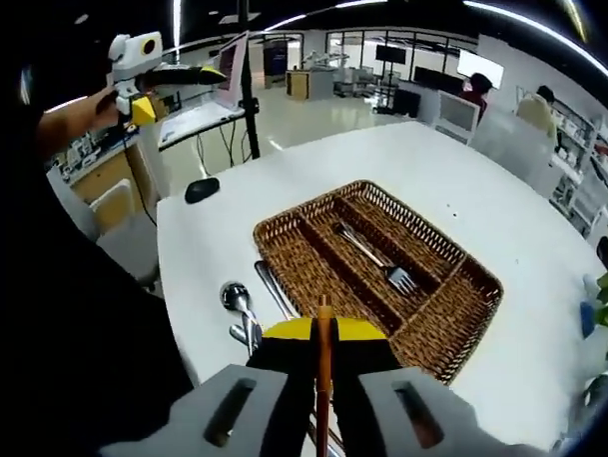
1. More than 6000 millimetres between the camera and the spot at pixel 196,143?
No
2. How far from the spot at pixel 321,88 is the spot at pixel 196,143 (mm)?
Estimated: 3256 millimetres.
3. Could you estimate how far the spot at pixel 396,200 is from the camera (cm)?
Around 36.5 centimetres.
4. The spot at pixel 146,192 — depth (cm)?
Close to 150.2 centimetres.
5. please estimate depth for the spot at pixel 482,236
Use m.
It's 0.350 metres away.
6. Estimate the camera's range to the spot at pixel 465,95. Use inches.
Depth: 52.6 inches.
